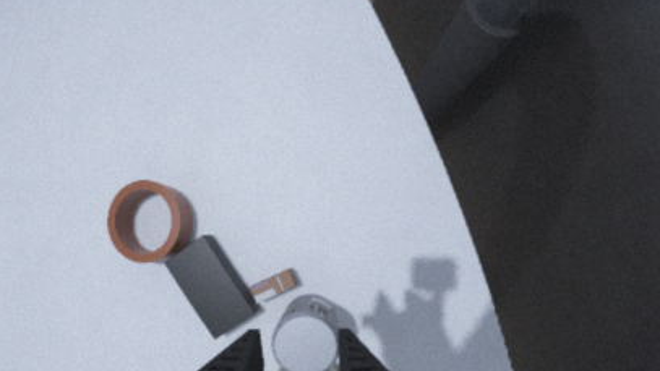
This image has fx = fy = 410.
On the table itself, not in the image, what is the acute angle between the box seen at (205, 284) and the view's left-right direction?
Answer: Approx. 56 degrees
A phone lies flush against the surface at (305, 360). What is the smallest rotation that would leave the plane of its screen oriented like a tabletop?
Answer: Approx. 0 degrees
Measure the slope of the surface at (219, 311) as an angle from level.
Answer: Approx. 0 degrees
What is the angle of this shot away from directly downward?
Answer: Approx. 7 degrees
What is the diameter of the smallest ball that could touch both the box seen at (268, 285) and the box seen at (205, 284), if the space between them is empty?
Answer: Approx. 0.7 cm
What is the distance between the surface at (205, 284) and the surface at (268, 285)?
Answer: Approx. 7.4 cm
